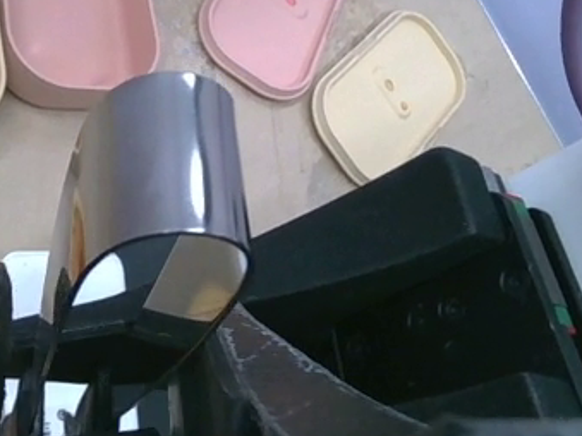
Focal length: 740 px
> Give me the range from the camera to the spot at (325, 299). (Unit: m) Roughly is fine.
0.16
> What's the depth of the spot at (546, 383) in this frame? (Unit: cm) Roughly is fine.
14
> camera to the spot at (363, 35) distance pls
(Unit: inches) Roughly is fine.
25
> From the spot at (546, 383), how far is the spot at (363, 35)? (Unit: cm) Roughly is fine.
54
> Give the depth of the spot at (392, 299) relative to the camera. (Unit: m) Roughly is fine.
0.16
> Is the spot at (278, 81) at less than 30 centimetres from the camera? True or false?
False
